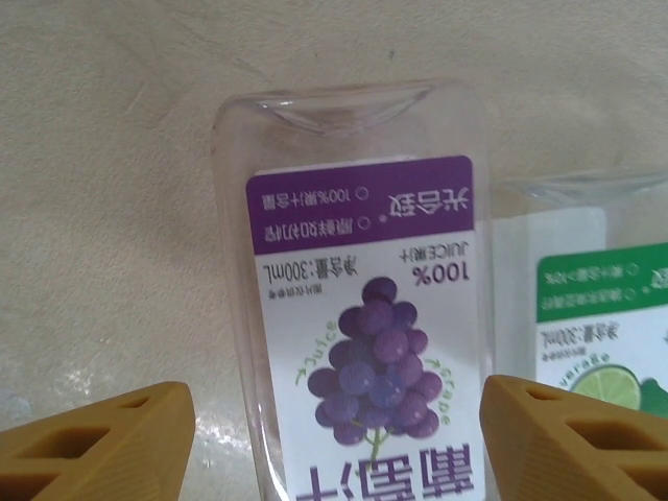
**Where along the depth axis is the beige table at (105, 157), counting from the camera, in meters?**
I'd say 0.123 meters.

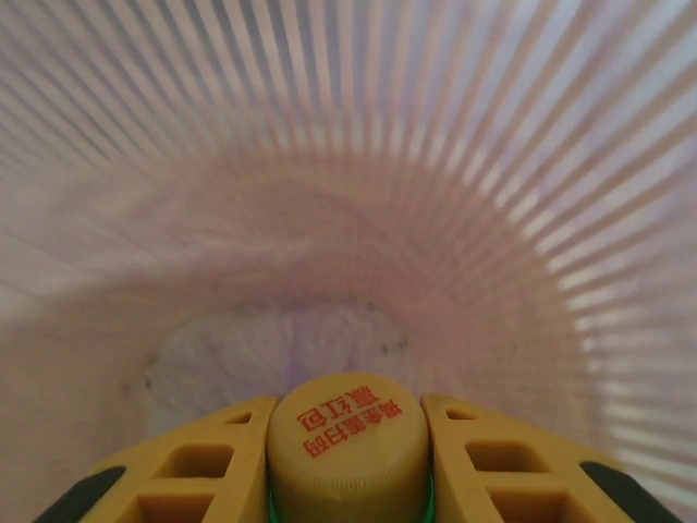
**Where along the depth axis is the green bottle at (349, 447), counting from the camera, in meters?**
I'd say 0.074 meters.

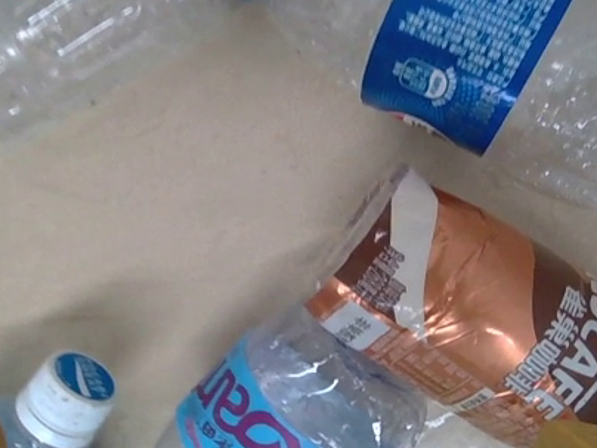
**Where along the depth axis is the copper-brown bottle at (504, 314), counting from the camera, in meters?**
I'd say 0.153 meters.

